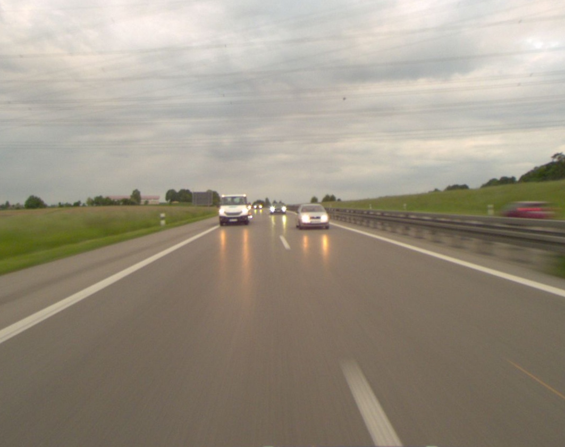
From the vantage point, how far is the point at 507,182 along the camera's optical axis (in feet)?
229

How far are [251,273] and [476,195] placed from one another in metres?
61.5

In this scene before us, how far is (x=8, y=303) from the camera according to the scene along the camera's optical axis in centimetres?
862

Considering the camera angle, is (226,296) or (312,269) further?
(312,269)

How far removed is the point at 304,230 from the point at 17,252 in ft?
44.0

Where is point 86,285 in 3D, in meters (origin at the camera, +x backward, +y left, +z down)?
(-10.15, 4.17, 1.30)

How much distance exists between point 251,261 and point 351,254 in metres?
3.11

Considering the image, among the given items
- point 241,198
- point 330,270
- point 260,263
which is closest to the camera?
point 330,270

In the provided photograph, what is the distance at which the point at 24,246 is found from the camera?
17114 mm

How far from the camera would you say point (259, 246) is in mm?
17590

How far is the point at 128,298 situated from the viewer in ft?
28.2

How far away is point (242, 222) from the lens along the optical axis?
3378 centimetres

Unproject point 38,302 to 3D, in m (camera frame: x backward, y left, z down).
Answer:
(-8.46, 4.33, 1.39)

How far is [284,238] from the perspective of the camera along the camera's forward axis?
2036 centimetres

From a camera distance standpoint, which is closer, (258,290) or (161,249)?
(258,290)

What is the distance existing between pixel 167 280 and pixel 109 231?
55.5 feet

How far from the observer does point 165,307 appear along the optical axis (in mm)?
7786

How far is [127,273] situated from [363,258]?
614 centimetres

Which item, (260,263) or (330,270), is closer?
(330,270)

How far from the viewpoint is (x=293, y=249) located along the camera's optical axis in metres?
15.8

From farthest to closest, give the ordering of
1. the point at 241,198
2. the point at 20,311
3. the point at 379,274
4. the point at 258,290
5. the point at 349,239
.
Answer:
the point at 241,198
the point at 349,239
the point at 379,274
the point at 258,290
the point at 20,311

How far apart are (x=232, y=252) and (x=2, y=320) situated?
8.93 m

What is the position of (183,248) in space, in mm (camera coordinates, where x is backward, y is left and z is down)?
(-17641, 3680, 904)
